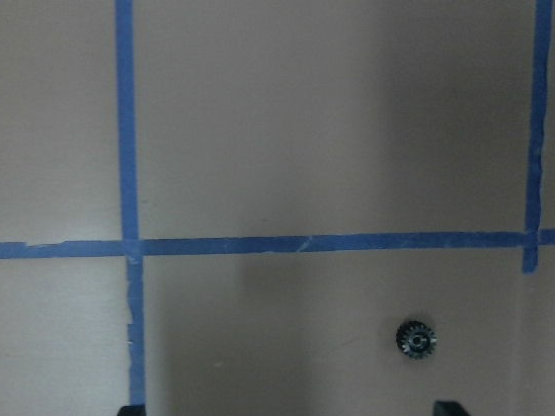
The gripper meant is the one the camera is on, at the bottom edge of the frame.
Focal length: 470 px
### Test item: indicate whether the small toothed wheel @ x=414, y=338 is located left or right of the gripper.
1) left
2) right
2

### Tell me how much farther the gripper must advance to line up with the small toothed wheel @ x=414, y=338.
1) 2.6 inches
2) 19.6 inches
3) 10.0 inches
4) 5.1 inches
4

